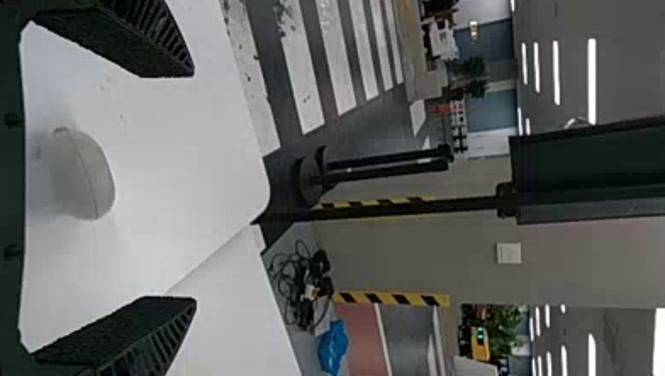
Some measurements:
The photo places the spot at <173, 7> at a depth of 0.42 meters.
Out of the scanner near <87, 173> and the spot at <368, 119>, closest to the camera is the scanner near <87, 173>.
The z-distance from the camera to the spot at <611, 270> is 1.92 meters.
